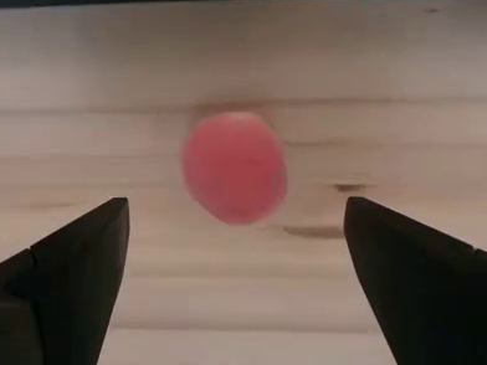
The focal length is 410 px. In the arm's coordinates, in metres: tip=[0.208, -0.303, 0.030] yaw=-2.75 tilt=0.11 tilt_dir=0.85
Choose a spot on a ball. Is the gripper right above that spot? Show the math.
Ball: pixel (231, 154)
Spot straight below the gripper: (245, 188)
Gap right in the picture ≈ -0.004 m
Gap up in the picture ≈ 0.010 m
Picture right, in the arm's axes = (cos(yaw), sin(yaw)) = (cos(-2.75), sin(-2.75)) = (-0.924, -0.382)
Picture up, in the arm's axes = (-sin(yaw), cos(yaw)) = (0.382, -0.924)
Move = gap right × picture right + gap up × picture up = -0.004 × (-0.924, -0.382) + 0.010 × (0.382, -0.924) = (0.008, -0.008) m
Target = tip + move = (0.208, -0.303) + (0.008, -0.008) = (0.216, -0.311) m
Length of the move = √(0.008² + (-0.008)²) = 0.011 m
Lined up (within 0.02 m)? 0.011 < 0.02, so yes
